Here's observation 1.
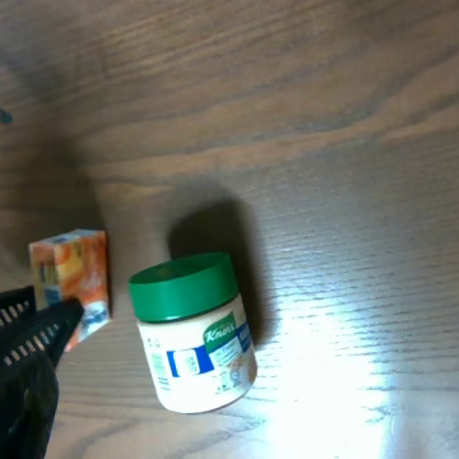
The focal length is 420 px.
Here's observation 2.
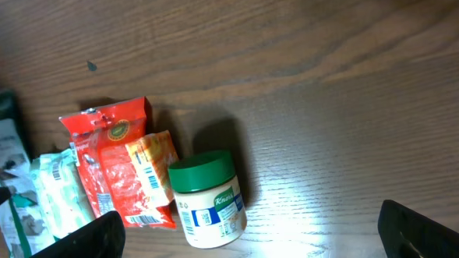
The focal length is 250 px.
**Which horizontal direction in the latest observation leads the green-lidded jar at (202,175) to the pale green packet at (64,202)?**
left

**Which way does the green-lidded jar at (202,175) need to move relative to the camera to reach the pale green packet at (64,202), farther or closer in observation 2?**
farther

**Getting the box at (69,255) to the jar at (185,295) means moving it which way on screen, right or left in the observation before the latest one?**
right

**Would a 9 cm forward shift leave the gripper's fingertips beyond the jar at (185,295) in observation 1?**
no

